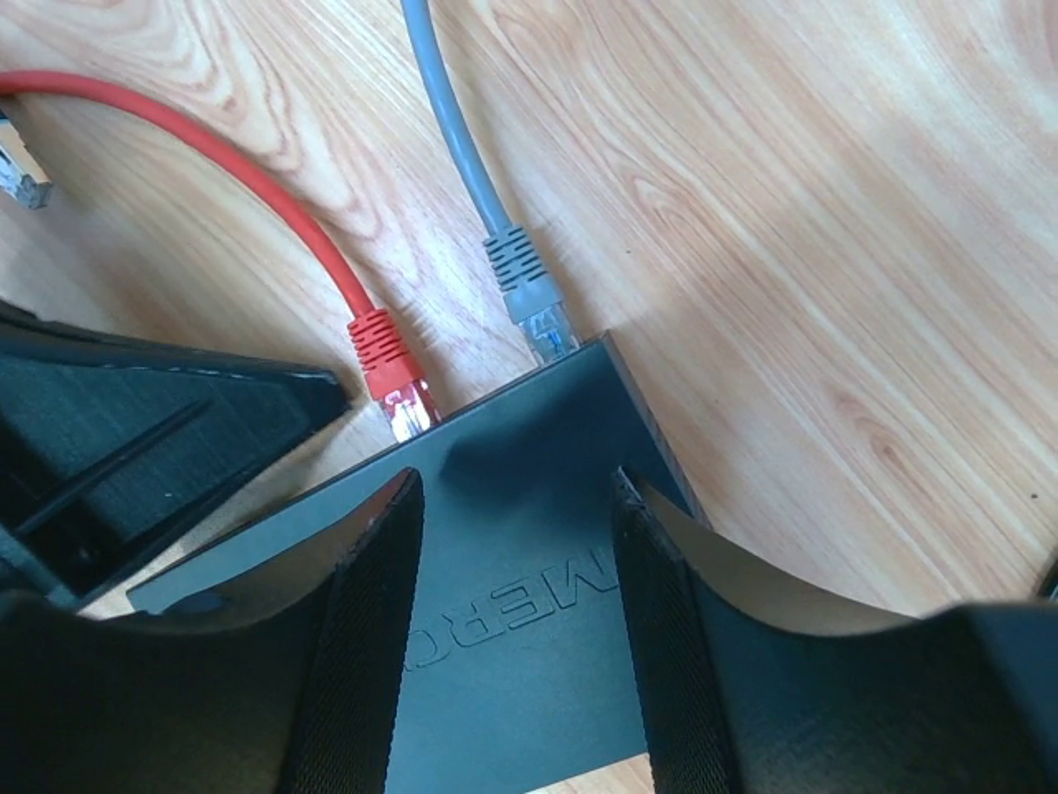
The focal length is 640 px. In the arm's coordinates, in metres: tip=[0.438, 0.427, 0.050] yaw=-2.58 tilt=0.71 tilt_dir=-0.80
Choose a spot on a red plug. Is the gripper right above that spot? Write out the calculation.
Red plug: pixel (386, 368)
Where the gripper would land: (521, 474)
Gap right in the image ≈ -0.039 m
Gap up in the image ≈ 0.024 m
Image right, in the arm's axes = (cos(yaw), sin(yaw)) = (cos(-2.58), sin(-2.58)) = (-0.846, -0.533)
Image up, in the arm's axes = (-sin(yaw), cos(yaw)) = (0.533, -0.846)
Move = gap right × image right + gap up × image up = -0.039 × (-0.846, -0.533) + 0.024 × (0.533, -0.846) = (0.046, 0.000) m
Target = tip + move = (0.438, 0.427) + (0.046, 0.000) = (0.484, 0.427) m
Distance to move = √(0.046² + 0.000²) = 0.046 m
Lined up (within 0.02 m)? 0.046 ≥ 0.02, so no
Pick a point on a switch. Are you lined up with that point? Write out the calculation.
Switch: pixel (498, 546)
Where the gripper would land: (521, 474)
Gap right in the image ≈ -0.006 m
Gap up in the image ≈ -0.020 m
Image right, in the arm's axes = (cos(yaw), sin(yaw)) = (cos(-2.58), sin(-2.58)) = (-0.846, -0.533)
Image up, in the arm's axes = (-sin(yaw), cos(yaw)) = (0.533, -0.846)
Move = gap right × image right + gap up × image up = -0.006 × (-0.846, -0.533) + (-0.020) × (0.533, -0.846) = (-0.006, 0.020) m
Target = tip + move = (0.438, 0.427) + (-0.006, 0.020) = (0.432, 0.447) m
Distance to move = √((-0.006)² + 0.020²) = 0.021 m
Lined up (within 0.02 m)? 0.021 ≥ 0.02, so no
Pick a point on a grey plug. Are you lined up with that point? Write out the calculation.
Grey plug: pixel (529, 295)
Where the gripper would land: (521, 474)
Gap right in the image ≈ 0.001 m
Gap up in the image ≈ 0.042 m
Image right, in the arm's axes = (cos(yaw), sin(yaw)) = (cos(-2.58), sin(-2.58)) = (-0.846, -0.533)
Image up, in the arm's axes = (-sin(yaw), cos(yaw)) = (0.533, -0.846)
Move = gap right × image right + gap up × image up = 0.001 × (-0.846, -0.533) + 0.042 × (0.533, -0.846) = (0.022, -0.036) m
Target = tip + move = (0.438, 0.427) + (0.022, -0.036) = (0.460, 0.391) m
Distance to move = √(0.022² + (-0.036)²) = 0.042 m
Lined up (within 0.02 m)? 0.042 ≥ 0.02, so no
